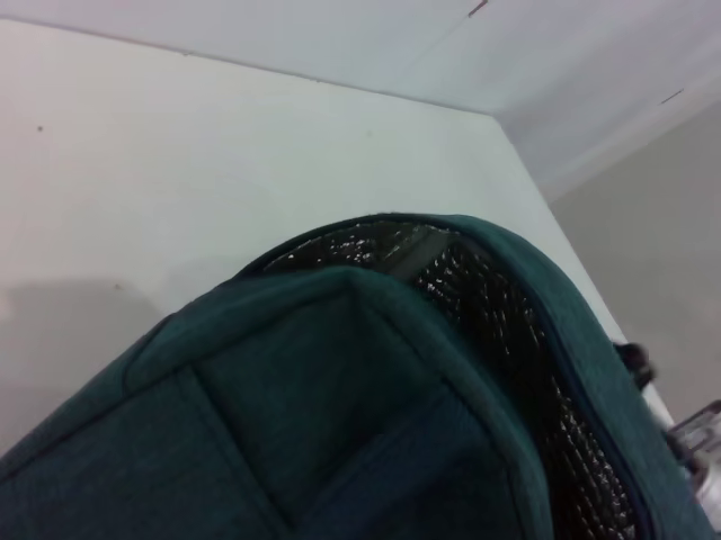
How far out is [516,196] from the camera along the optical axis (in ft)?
2.53

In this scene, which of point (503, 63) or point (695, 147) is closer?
point (503, 63)

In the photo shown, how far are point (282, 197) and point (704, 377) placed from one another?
1225 mm

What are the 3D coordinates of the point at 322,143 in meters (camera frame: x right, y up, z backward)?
(-0.023, 0.099, -0.521)

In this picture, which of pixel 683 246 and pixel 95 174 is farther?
pixel 683 246

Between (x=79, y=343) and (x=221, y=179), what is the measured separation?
15.3 cm

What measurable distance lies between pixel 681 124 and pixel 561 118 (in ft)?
1.78

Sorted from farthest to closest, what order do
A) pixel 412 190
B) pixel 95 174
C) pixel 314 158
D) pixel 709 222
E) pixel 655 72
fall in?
pixel 709 222 → pixel 655 72 → pixel 412 190 → pixel 314 158 → pixel 95 174

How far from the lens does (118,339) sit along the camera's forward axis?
310 millimetres

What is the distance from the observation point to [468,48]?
0.62 meters

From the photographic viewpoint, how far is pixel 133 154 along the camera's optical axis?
372 millimetres

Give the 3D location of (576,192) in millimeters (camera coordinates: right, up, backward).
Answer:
(481, 175, -1492)

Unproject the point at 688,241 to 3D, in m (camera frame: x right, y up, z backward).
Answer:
(0.667, 0.064, -1.379)

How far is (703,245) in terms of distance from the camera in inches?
53.78

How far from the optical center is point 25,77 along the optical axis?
0.34m

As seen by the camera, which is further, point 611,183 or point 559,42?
point 611,183

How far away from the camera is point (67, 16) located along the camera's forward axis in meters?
0.37

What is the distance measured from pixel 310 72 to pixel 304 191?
12.0 centimetres

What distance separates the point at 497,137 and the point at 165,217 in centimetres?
53.6

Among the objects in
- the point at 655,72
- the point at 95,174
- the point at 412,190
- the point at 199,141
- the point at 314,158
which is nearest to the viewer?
the point at 95,174

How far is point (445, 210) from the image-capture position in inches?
24.49

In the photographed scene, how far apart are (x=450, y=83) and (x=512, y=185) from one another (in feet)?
0.52

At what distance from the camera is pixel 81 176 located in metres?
0.34
